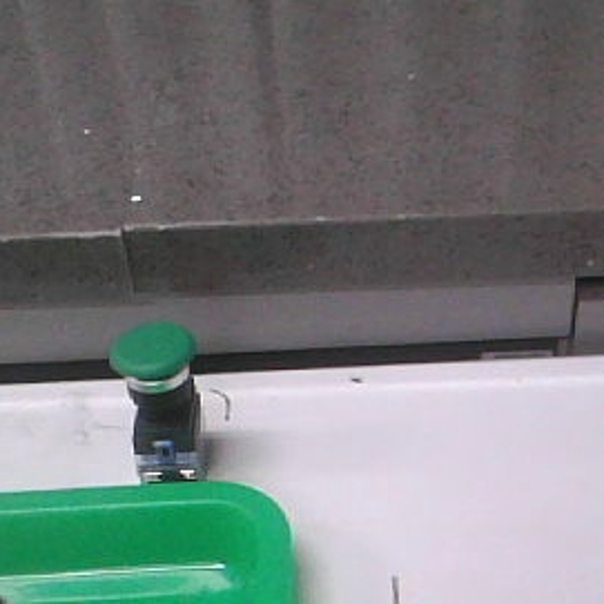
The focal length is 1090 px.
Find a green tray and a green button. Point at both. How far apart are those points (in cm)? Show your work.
Green tray: pixel (157, 587), depth: about 47.5 cm
Green button: pixel (157, 348), depth: about 48.8 cm
Difference in the image plane: about 10.3 cm
Depth difference = 48.8 - 47.5 = 1.3 cm
Total distance = sqrt(difference in the image plane^2 + depth difference^2) = sqrt(10.3^2 + 1.3^2) = 10.4 cm
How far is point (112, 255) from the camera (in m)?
0.539
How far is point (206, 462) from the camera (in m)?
0.539
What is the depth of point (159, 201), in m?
0.552
